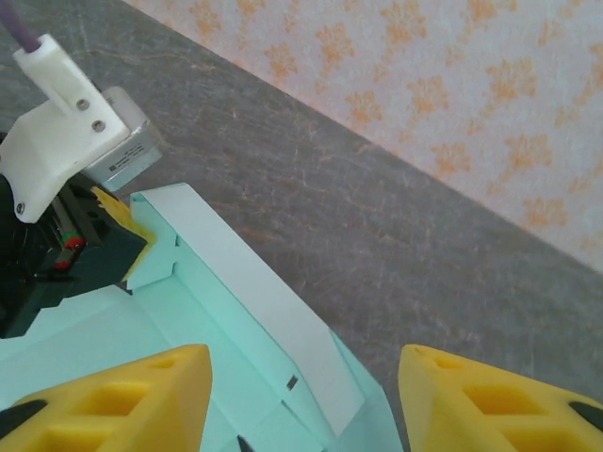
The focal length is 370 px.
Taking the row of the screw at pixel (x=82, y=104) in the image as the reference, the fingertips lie below it.
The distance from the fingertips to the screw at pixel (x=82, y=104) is 16.2 cm.
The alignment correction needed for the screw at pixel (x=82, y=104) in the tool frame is 10.7 cm left and 4.7 cm up.
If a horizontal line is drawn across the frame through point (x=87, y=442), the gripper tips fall above it.
